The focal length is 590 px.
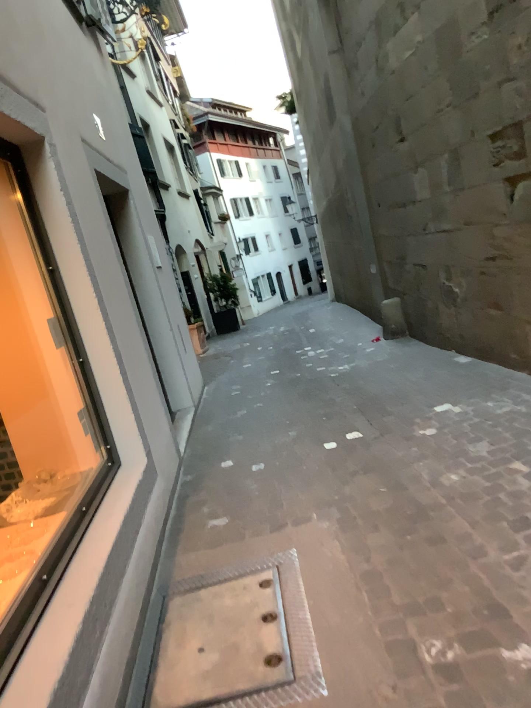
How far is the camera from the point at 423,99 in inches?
188

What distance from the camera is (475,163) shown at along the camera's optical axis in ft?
13.5

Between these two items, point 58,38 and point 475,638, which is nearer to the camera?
point 475,638

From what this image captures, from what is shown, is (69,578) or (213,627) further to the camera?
(213,627)

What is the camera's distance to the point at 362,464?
132 inches

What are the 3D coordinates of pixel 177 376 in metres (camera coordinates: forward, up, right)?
(4.97, -0.25, -0.74)

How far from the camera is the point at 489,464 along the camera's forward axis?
2.92m

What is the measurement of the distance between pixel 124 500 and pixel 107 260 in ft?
4.83

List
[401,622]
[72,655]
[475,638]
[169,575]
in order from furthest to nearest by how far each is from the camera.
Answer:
[169,575]
[401,622]
[475,638]
[72,655]

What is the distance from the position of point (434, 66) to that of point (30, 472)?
4.00 m

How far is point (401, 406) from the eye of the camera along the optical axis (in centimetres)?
420

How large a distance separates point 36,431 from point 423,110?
3872mm

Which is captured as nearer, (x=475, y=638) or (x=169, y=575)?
(x=475, y=638)

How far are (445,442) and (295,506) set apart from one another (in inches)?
38.7

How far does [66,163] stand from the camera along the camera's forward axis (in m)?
3.04

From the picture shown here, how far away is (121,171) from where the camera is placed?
4.78 m

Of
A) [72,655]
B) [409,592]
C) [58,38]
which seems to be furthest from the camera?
[58,38]

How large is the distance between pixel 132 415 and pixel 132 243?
6.07ft

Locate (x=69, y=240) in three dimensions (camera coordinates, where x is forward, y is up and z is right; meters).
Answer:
(2.94, 0.53, -0.98)

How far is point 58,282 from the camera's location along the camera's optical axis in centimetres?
296

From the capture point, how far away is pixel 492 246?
13.8ft

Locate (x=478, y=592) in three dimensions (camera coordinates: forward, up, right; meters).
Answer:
(2.02, -0.85, 0.74)

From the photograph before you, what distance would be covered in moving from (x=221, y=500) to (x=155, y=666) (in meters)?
1.27
